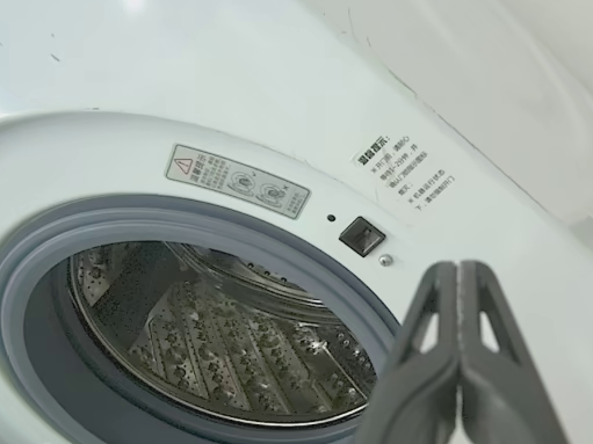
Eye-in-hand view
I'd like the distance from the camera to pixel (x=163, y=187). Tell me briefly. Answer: Approximately 387 mm.
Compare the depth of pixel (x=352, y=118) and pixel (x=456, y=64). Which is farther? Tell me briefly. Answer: Looks like pixel (x=456, y=64).
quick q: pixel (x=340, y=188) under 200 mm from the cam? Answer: No.
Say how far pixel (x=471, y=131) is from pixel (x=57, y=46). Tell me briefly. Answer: My estimate is 217 mm.
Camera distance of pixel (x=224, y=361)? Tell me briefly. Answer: 824 mm from the camera.
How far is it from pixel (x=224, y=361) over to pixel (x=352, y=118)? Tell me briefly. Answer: I get 588 mm.
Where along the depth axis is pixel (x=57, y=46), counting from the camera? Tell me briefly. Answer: I'd say 331 mm.
